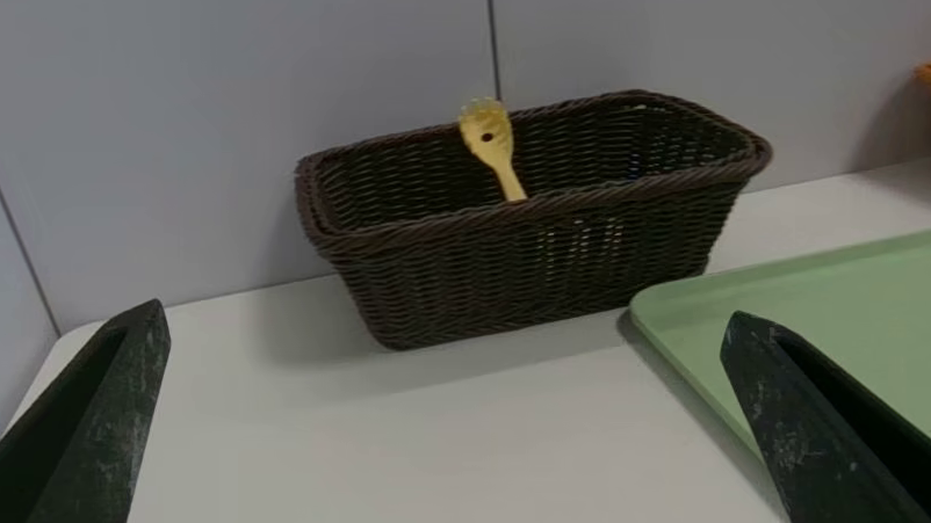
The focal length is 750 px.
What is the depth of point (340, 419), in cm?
45.4
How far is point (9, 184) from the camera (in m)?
0.581
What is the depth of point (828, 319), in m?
0.451
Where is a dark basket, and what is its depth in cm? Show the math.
Pixel: (466, 263)
Edge pixels: (324, 256), (754, 174)
Span in pixels = sqrt((754 - 324)**2 + (256 - 174)**2) = 438 px
Physical span ~ 25.8 cm
Depth = focal length * physical span / span in pixels = 750 * 25.8 / 438 = 44.2 cm
